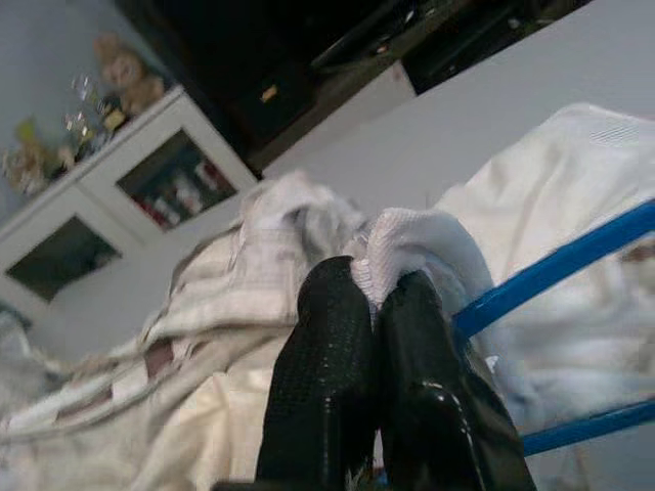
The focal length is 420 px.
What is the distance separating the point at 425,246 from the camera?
0.271 feet

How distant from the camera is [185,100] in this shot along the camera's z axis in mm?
1191

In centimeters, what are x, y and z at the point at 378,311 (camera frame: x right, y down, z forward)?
(0.8, 1.2, 7.4)

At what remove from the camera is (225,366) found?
37.8cm

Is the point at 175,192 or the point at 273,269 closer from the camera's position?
the point at 273,269

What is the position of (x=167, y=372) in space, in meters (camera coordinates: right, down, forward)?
(-0.157, 0.121, 0.395)

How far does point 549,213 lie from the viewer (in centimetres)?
26.2

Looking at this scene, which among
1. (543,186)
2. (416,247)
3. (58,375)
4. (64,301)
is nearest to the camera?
(416,247)

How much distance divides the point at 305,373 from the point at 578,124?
0.431 m

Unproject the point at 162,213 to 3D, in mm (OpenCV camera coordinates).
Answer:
(-558, -109, 1358)

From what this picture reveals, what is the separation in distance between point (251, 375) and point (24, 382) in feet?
0.970

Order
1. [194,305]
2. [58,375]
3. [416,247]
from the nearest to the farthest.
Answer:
1. [416,247]
2. [194,305]
3. [58,375]

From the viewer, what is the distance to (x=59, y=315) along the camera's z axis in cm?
93.0

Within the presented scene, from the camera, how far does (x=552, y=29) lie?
60.7 centimetres

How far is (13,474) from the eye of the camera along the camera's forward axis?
414mm

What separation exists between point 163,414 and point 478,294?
35.9 centimetres

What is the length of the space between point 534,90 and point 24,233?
4.218 feet

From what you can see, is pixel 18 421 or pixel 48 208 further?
pixel 48 208

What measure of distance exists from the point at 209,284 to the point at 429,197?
256 millimetres

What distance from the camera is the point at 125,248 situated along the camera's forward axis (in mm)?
1263

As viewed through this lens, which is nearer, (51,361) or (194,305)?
(194,305)

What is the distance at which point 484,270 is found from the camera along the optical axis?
0.094m

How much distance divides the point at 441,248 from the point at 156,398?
0.367 m
